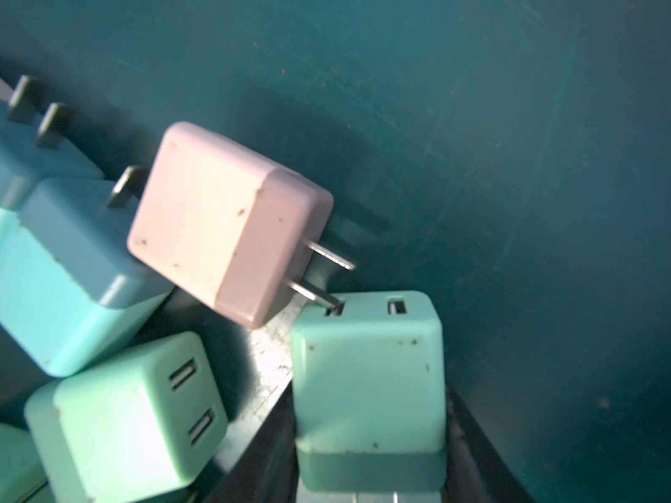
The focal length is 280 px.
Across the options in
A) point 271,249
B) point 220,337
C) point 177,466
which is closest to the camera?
point 271,249

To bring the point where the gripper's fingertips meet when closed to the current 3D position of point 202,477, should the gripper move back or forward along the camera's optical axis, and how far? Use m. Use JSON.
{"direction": "forward", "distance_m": 0.024}

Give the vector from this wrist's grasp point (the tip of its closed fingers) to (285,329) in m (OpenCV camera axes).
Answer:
(-0.027, -0.020, 0.009)

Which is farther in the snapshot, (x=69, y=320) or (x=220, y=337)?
(x=220, y=337)

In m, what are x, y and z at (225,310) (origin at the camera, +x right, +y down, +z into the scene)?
(-0.027, 0.013, 0.073)

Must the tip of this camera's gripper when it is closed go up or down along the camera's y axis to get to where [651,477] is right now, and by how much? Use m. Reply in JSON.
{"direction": "down", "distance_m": 0.022}

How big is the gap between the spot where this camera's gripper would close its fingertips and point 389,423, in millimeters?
27

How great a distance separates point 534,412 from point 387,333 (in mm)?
67

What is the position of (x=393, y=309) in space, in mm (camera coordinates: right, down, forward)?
(16, 15, 78)

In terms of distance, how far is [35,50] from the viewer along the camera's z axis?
10.9 cm

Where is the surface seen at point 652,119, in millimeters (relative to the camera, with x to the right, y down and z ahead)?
(94, -36, 74)

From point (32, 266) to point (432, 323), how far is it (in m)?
0.112

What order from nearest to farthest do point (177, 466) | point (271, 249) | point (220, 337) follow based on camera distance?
point (271, 249)
point (177, 466)
point (220, 337)

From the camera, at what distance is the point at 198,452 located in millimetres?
98

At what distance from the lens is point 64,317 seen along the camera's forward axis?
88mm

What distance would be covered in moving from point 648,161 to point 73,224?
0.549 feet

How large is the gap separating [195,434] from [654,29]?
0.596ft

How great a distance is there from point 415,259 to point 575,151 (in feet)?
0.188

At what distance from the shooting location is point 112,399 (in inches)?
3.57

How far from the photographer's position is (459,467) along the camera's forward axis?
0.071 metres

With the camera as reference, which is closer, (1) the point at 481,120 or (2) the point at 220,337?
(1) the point at 481,120

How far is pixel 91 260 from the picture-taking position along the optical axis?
85 mm

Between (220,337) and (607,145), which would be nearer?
(607,145)

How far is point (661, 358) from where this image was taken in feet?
0.266

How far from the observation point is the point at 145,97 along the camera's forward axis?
0.103 m

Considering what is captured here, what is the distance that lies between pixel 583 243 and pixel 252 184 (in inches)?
3.90

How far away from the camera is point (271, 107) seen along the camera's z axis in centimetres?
9.6
